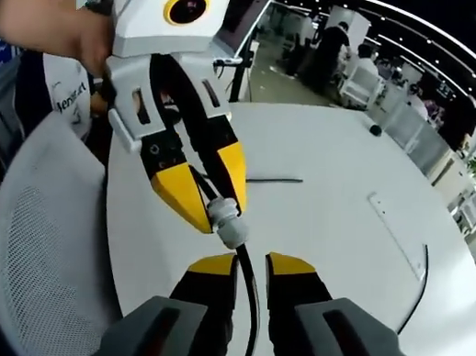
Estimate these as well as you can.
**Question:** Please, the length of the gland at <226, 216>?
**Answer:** roughly 3.2 cm

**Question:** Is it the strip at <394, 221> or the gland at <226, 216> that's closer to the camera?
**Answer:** the gland

